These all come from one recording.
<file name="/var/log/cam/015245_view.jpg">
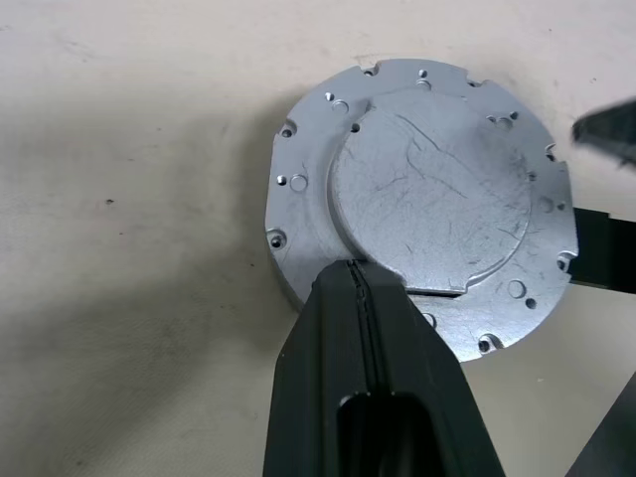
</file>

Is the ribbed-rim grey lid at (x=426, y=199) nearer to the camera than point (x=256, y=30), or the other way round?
ribbed-rim grey lid at (x=426, y=199)
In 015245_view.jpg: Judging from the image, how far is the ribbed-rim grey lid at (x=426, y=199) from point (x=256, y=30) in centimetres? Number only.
10.9
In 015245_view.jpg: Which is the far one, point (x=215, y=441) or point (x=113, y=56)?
point (x=113, y=56)
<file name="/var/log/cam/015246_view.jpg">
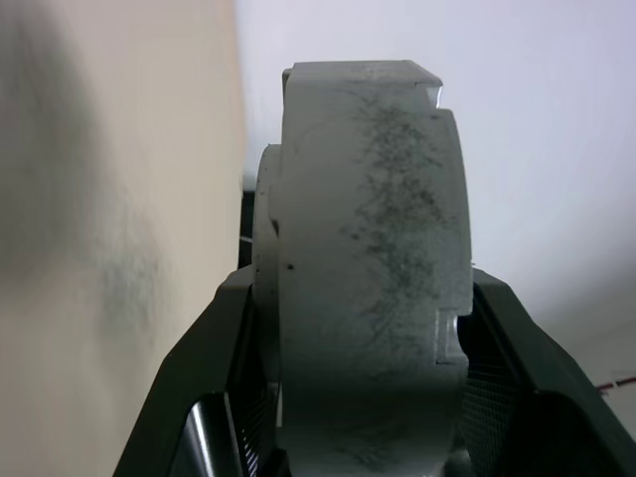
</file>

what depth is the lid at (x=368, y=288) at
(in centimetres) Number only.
5.9
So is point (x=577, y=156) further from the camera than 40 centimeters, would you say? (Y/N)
Y
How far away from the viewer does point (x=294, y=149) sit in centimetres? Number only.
6.8
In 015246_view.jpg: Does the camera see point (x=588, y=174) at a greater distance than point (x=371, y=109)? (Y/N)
Y
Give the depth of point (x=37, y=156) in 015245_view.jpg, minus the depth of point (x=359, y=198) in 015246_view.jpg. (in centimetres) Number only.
5.3
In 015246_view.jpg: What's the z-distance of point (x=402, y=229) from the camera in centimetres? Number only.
6.1
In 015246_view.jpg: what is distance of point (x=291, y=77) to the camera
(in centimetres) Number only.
7.9
